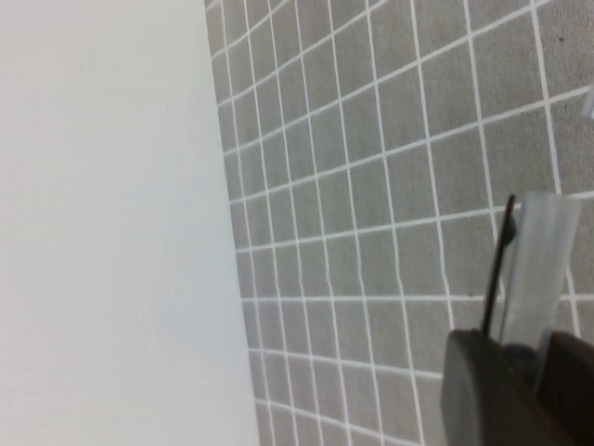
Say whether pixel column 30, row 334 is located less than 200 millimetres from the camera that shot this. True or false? False.
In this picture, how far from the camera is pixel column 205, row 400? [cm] 43.3
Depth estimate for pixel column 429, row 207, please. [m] 0.297
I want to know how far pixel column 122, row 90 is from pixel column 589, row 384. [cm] 40.2
